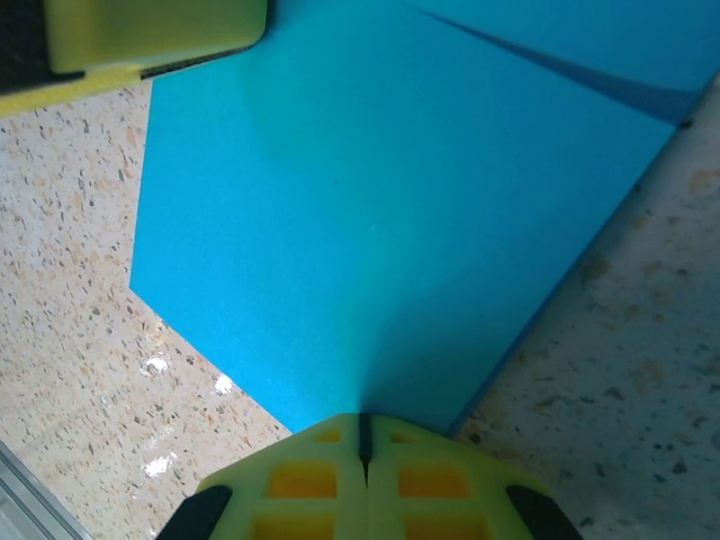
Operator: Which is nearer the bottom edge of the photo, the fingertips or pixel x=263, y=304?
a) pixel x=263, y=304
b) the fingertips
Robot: b
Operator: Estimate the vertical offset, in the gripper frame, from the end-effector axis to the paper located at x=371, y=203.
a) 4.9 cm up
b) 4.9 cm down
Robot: a
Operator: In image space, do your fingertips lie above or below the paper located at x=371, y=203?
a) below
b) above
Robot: a
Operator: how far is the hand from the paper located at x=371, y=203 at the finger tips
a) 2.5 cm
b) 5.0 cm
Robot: b
